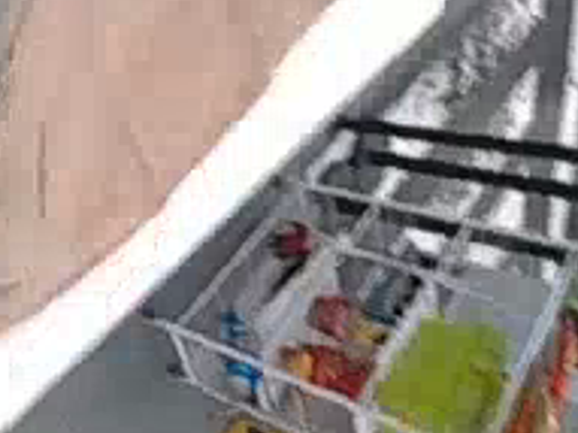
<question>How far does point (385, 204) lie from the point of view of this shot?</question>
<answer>around 80.8 inches</answer>
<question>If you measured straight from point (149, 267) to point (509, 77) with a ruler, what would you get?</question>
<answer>around 159.0 inches</answer>
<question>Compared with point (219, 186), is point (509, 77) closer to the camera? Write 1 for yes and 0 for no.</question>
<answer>0</answer>
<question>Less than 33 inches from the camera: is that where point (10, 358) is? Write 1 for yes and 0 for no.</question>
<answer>1</answer>
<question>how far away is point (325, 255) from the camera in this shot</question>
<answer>around 91.0 inches</answer>
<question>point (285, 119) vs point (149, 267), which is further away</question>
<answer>point (285, 119)</answer>
